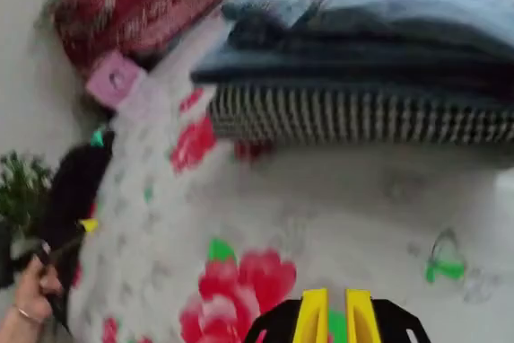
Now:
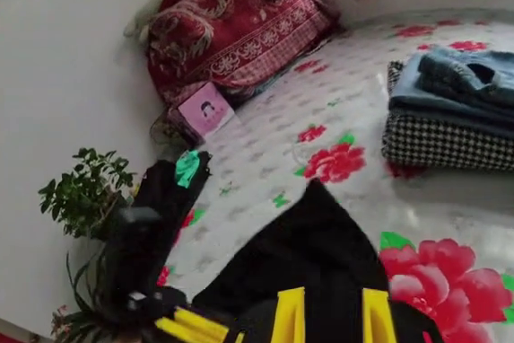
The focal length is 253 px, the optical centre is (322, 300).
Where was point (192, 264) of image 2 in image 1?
[94, 265]
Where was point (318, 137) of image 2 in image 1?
[193, 107]
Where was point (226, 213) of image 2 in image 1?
[114, 206]
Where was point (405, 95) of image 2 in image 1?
[209, 65]
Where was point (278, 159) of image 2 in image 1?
[158, 137]
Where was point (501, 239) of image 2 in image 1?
[336, 249]
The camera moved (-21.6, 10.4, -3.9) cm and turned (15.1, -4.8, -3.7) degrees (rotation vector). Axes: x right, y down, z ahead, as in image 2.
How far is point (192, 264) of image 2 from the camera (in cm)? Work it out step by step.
Same point in image 1: (94, 265)
Lens distortion: too large to triangulate
Depth ≈ 59.3 cm
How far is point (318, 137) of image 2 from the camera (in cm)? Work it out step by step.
Same point in image 1: (193, 107)
Lens distortion: too large to triangulate
Depth ≈ 59.0 cm
